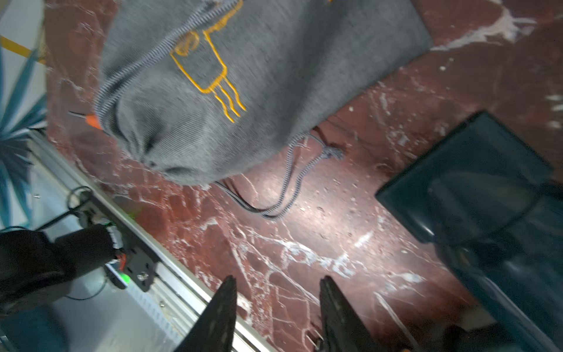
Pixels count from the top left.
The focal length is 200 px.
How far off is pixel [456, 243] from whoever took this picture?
10.3 cm.
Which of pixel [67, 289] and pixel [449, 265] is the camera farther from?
Pixel [67, 289].
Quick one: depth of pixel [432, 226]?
11.3 cm.
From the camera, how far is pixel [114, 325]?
39.8 cm.
